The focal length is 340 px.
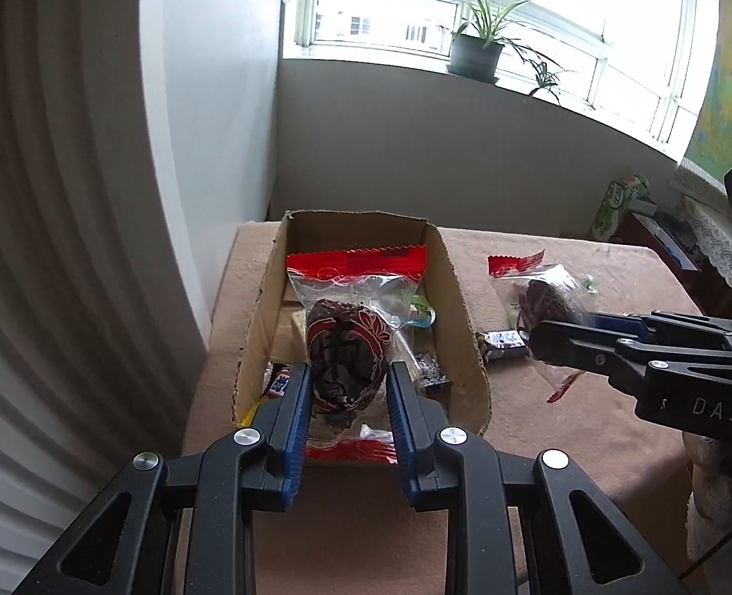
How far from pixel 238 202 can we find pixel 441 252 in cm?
28.7

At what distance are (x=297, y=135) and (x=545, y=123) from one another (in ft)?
2.321

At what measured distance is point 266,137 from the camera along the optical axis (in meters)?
0.630

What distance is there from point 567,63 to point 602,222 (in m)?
1.041

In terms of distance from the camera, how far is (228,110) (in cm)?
33.2

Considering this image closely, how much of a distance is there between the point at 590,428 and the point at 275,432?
325mm

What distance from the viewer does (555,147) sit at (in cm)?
84.9

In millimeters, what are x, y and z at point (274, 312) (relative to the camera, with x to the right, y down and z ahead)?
(-86, 15, 314)

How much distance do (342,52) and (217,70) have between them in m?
1.168

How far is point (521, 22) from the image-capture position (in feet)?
3.653

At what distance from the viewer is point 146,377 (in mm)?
321

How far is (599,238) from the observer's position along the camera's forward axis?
3.402 feet

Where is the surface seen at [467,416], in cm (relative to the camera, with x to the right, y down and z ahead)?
(7.7, 9.0, 24.0)

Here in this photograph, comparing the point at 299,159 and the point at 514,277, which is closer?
the point at 514,277

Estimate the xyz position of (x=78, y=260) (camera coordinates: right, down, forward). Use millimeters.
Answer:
(-231, -28, 201)

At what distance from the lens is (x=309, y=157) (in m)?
0.819

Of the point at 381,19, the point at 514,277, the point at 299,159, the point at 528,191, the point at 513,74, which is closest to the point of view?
the point at 514,277

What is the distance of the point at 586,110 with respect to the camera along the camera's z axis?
1.286m

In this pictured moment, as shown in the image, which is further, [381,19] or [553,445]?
[381,19]

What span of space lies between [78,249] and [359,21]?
5.057 ft

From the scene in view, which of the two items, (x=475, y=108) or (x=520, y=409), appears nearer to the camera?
(x=520, y=409)

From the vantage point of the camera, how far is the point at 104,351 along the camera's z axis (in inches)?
10.96

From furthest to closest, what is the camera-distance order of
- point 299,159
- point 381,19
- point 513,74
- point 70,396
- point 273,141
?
point 513,74
point 381,19
point 299,159
point 273,141
point 70,396
